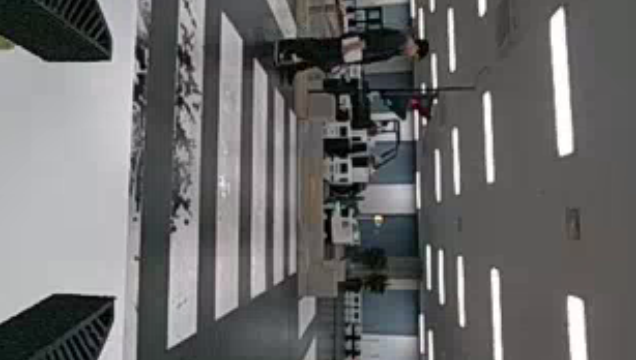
(1) Tell me how much more distant the surface at (407, 160) is than the surface at (498, 54). (in m)
Solution: 8.55m
(2) Checking: how far is the surface at (141, 230) from my camera right now in m?
Solution: 2.07m
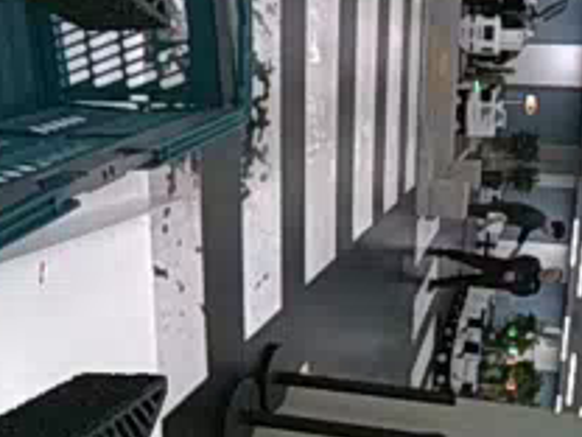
(3) Tell me how much more distant the surface at (437, 225) is than the surface at (367, 152). (in m)
Solution: 4.20m
(4) Checking: how far is the surface at (23, 312) from my camera right now in m?
Solution: 0.49m
